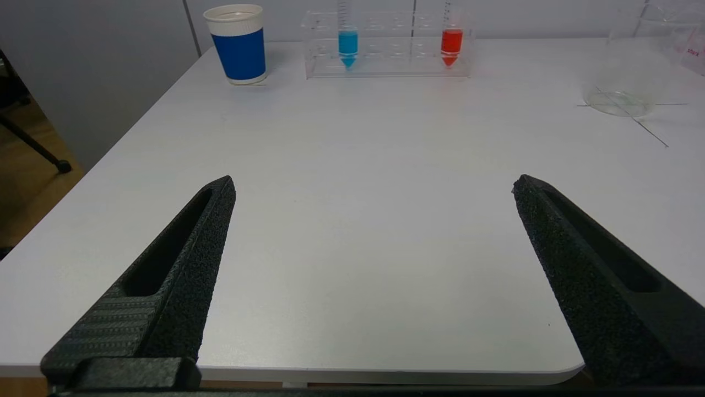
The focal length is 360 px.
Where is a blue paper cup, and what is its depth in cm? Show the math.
Pixel: (233, 20)
Opposite edges: (215, 46), (263, 43)
Apparent size = sqrt((263 - 215)^2 + (46 - 43)^2) = 48 px
Real size ≈ 6.5 cm
Distance = focal length * real size / apparent size = 360 * 6.5 / 48 = 48.8 cm
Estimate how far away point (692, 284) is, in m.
0.245
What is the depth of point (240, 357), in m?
0.215
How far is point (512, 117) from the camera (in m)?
0.425
